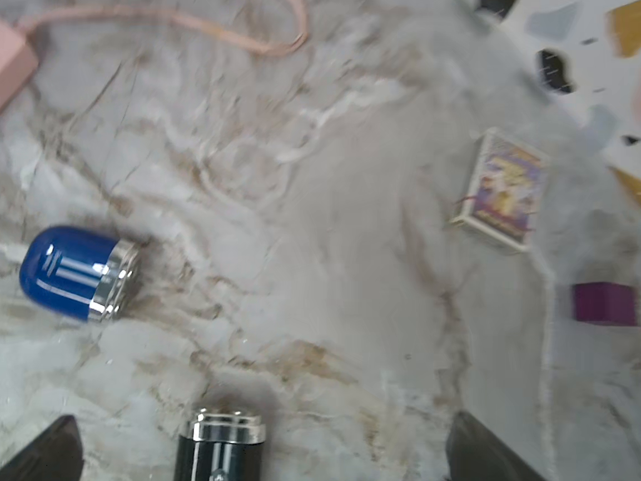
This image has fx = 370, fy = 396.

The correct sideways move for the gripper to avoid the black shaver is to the right.
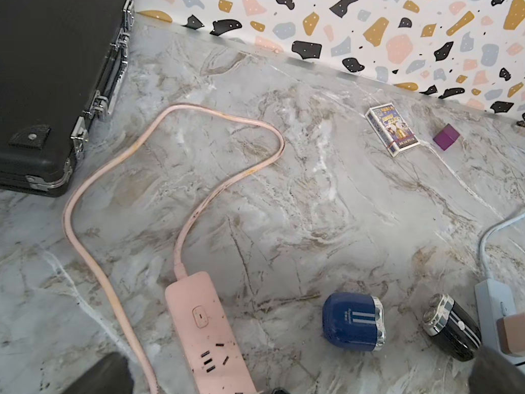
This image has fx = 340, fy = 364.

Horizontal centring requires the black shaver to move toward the left.
